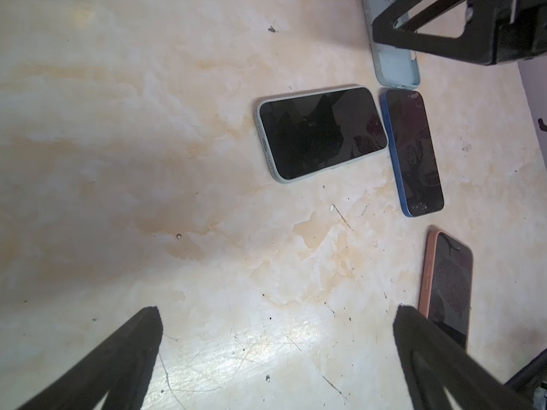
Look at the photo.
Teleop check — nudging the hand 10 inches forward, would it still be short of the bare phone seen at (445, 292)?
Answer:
no
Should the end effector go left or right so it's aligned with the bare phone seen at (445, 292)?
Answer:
right
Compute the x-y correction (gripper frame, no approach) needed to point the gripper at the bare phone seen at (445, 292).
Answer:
7.7 inches right, 5.7 inches down
